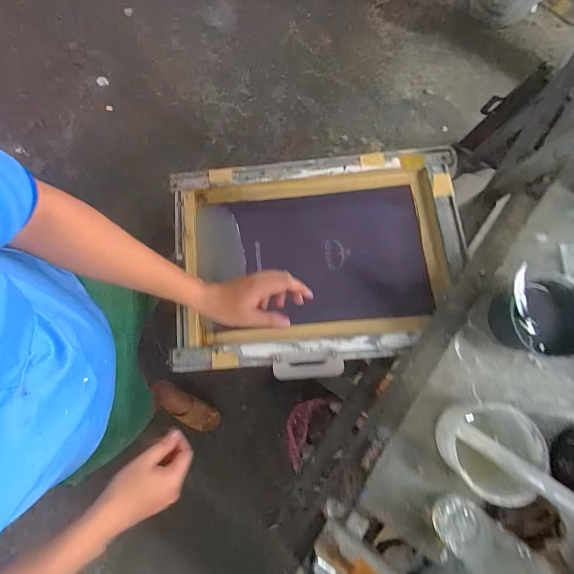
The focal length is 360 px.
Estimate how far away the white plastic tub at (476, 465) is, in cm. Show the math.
Opposite edges: (437, 451), (548, 451)
True size ≈ 14.7 cm
Size in pixels = 548 - 437 = 111 px
Depth = focal length × true size / size in pixels = 360 × 14.7 / 111 = 47.7 cm
